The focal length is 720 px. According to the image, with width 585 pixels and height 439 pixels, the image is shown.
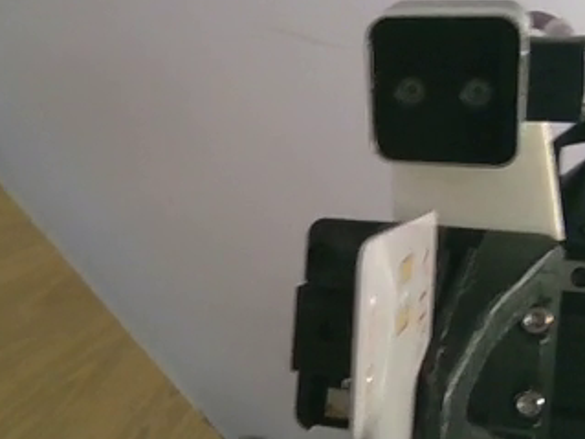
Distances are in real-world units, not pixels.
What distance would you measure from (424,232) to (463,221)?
3.17 inches

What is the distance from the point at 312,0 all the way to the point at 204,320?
0.338m

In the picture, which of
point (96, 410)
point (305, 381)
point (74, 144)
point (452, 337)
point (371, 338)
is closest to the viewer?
point (371, 338)

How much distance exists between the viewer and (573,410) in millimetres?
197

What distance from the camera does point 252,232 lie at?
73.1 centimetres

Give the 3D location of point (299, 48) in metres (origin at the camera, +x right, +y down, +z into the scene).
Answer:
(0.008, -0.162, 0.688)

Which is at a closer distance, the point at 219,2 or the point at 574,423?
the point at 574,423

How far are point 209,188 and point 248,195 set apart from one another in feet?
0.130

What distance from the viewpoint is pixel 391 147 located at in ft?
0.674

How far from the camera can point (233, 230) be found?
734 mm

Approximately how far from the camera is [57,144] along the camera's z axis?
0.749 m

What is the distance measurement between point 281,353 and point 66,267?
0.752ft

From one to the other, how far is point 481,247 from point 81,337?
54.1 centimetres

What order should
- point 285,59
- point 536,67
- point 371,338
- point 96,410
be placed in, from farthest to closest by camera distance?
point 285,59
point 96,410
point 536,67
point 371,338

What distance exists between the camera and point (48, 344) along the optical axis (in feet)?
2.030

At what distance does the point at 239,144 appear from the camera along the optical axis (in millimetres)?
716

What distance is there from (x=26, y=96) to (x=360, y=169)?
344 mm

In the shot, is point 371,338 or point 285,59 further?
point 285,59

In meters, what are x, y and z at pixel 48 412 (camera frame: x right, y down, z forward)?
(-0.187, 0.149, 0.569)

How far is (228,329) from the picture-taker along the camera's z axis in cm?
75.6

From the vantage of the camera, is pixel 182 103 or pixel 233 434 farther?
pixel 233 434

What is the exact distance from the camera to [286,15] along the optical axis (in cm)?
68.5

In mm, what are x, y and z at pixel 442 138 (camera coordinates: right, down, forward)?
(42, -23, 199)
